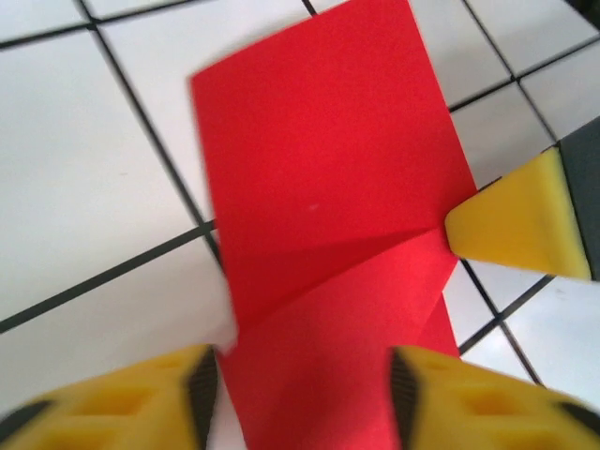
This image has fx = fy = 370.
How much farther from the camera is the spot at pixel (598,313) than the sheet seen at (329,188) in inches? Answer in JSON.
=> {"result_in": 1.2}
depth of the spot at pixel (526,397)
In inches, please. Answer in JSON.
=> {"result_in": 2.5}
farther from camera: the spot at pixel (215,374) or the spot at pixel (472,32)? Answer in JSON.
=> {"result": "spot at pixel (472,32)"}
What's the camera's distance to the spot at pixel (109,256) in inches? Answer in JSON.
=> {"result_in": 5.3}
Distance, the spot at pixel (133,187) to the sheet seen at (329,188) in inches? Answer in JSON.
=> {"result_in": 3.1}
